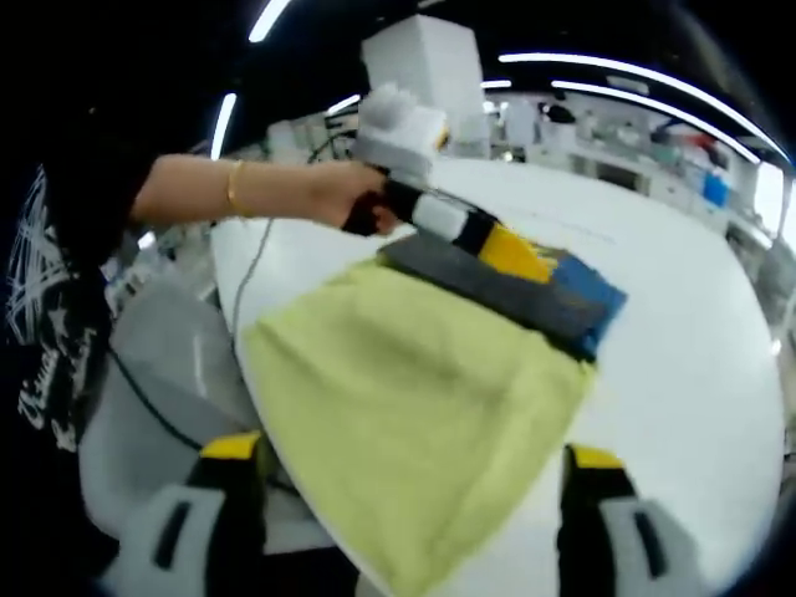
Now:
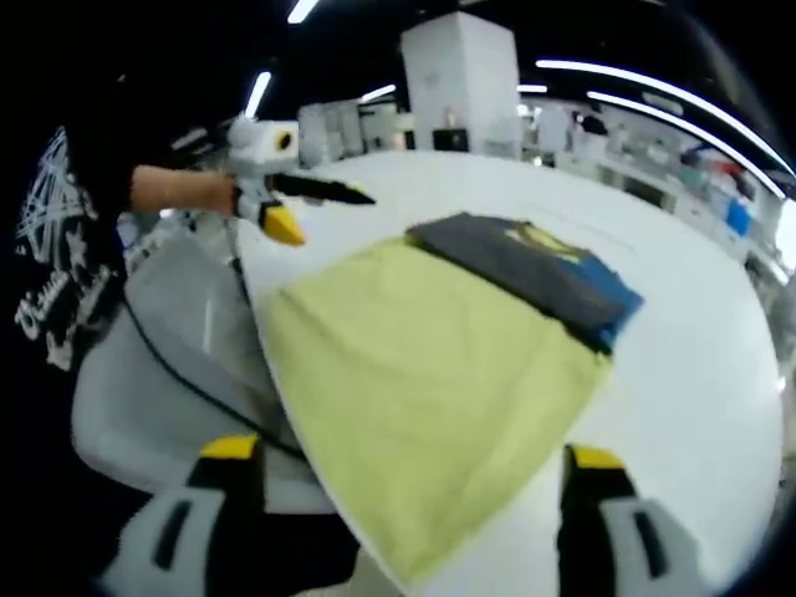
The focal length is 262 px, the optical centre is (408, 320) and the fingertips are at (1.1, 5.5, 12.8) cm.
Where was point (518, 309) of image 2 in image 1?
[496, 323]
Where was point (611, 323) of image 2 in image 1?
[594, 328]
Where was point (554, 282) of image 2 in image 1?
[532, 291]
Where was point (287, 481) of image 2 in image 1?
[287, 521]
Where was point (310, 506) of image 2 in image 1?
[309, 542]
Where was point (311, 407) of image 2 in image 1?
[299, 440]
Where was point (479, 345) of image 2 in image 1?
[458, 367]
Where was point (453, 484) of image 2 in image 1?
[445, 507]
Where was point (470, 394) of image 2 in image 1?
[454, 418]
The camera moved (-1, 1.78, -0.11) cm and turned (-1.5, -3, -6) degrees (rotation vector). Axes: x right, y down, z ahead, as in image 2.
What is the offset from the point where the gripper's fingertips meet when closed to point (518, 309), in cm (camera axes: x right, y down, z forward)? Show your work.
Same point in image 1: (496, 323)
Lens distortion: too large to triangulate
Estimated depth: about 26.0 cm
Right of the camera: about 11.6 cm
Down from the camera: about -1.2 cm
Offset = (right, down, depth) - fingertips = (11.6, -1.2, 26.0) - (1.1, 5.5, 12.8) = (10.5, -6.7, 13.2) cm
Between the fingers? no
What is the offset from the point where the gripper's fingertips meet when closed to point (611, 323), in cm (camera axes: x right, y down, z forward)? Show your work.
Same point in image 1: (594, 328)
Lens distortion: too large to triangulate
Estimated depth: about 21.2 cm
Right of the camera: about 21.1 cm
Down from the camera: about 0.4 cm
Offset = (right, down, depth) - fingertips = (21.1, 0.4, 21.2) - (1.1, 5.5, 12.8) = (20.0, -5.1, 8.4) cm
Between the fingers? no
